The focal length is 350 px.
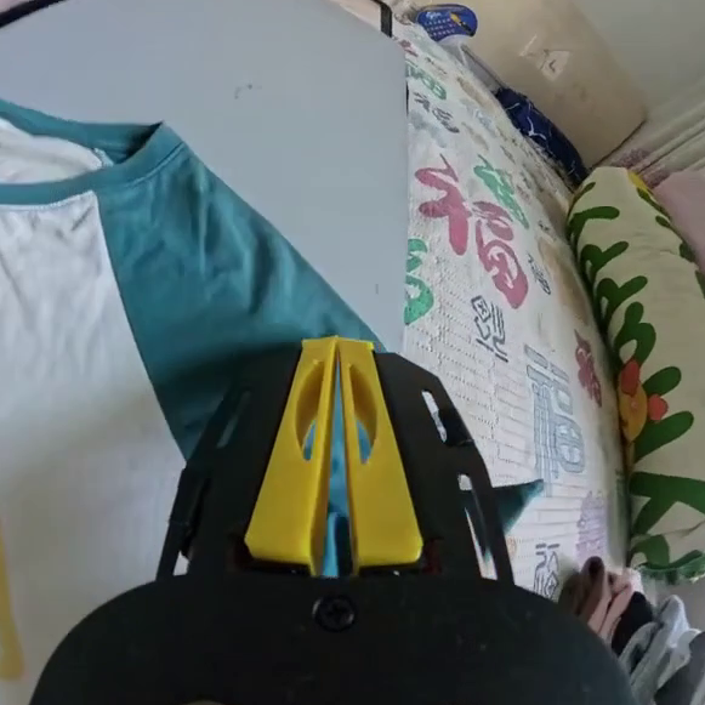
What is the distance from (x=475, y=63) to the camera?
1.411 m

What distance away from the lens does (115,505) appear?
109 mm

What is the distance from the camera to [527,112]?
4.272 ft

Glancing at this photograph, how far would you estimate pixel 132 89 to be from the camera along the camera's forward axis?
182 mm

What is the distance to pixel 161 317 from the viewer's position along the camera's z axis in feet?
0.506

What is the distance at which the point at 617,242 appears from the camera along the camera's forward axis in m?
0.790

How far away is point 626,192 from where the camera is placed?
80.8 cm

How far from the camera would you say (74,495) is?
0.328 ft

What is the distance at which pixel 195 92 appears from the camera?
21.7cm
